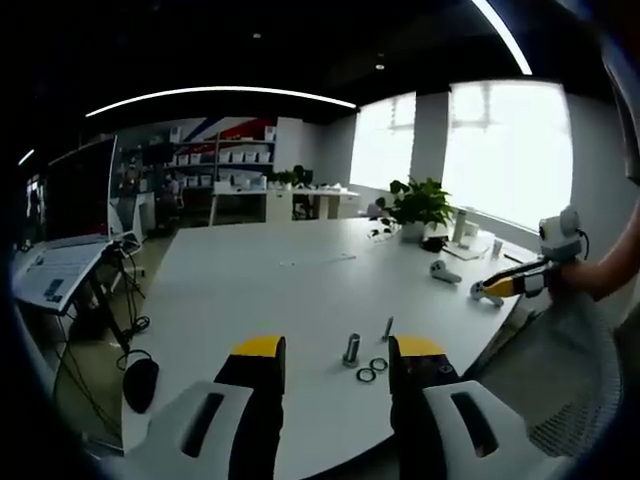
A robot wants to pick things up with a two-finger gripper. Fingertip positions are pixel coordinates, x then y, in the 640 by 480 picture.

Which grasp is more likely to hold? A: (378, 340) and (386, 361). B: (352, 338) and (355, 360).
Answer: B

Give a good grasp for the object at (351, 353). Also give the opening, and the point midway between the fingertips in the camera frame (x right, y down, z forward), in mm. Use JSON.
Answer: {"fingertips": [[336, 348], [366, 346]], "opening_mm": 54, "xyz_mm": [32, 180, 334]}

